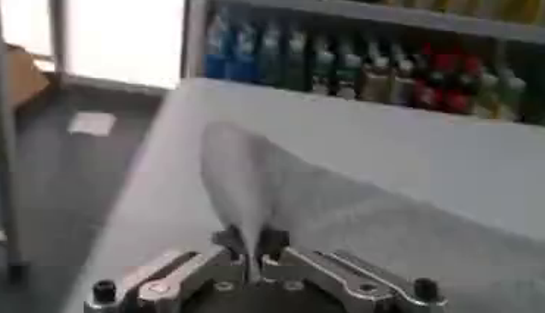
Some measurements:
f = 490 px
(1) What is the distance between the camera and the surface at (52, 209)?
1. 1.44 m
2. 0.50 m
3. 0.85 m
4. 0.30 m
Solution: 1
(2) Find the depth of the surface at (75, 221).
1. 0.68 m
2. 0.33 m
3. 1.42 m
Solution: 3
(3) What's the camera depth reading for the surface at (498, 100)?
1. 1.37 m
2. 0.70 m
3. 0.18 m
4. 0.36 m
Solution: 1
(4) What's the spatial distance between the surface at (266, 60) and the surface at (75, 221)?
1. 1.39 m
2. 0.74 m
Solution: 2
